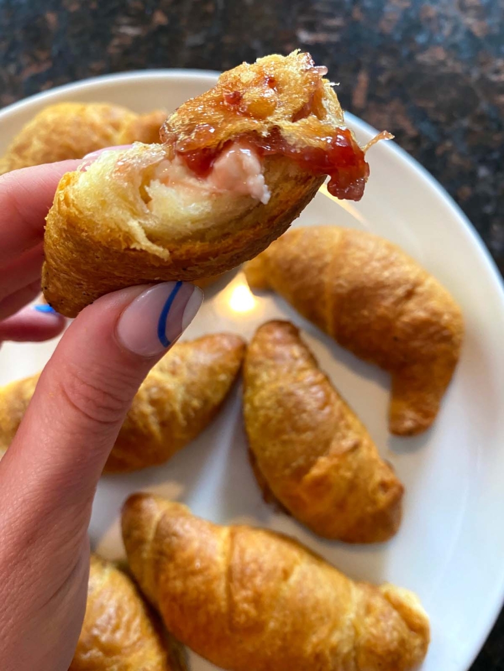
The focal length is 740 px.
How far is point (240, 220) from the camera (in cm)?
18.0
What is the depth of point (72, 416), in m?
0.221
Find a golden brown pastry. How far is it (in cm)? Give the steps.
Pixel: (203, 185)
Endpoints: (42, 277), (338, 105)
Span in pixels = sqrt((338 - 42)^2 + (277 - 105)^2) = 342 px
Real span ≈ 8.4 cm
Depth = focal length * real span / span in pixels = 740 * 8.4 / 342 = 18.2 cm
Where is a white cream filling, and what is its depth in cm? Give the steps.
Pixel: (219, 178)
Endpoints: (147, 186), (262, 173)
Span in pixels = sqrt((262 - 147)^2 + (186 - 173)^2) = 116 px
Real span ≈ 2.8 cm
Depth = focal length * real span / span in pixels = 740 * 2.8 / 116 = 17.9 cm
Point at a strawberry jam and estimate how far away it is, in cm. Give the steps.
Pixel: (310, 159)
Endpoints: (175, 148), (368, 165)
Span in pixels = sqrt((368 - 175)^2 + (165 - 148)^2) = 194 px
Real span ≈ 4.7 cm
Depth = focal length * real span / span in pixels = 740 * 4.7 / 194 = 17.9 cm
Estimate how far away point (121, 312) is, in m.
0.213
